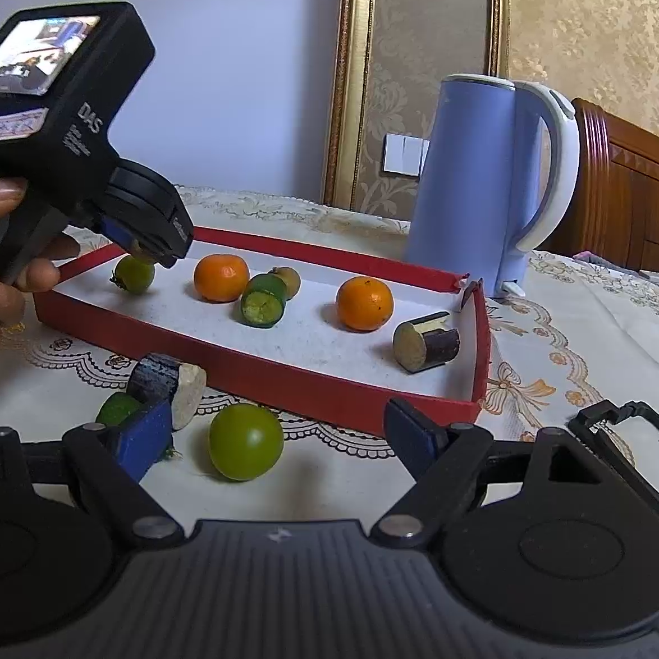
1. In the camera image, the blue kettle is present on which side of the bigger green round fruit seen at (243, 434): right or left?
right
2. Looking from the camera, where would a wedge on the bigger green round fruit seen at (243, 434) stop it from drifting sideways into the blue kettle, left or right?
right
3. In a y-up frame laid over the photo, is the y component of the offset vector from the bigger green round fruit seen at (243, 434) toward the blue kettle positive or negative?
positive
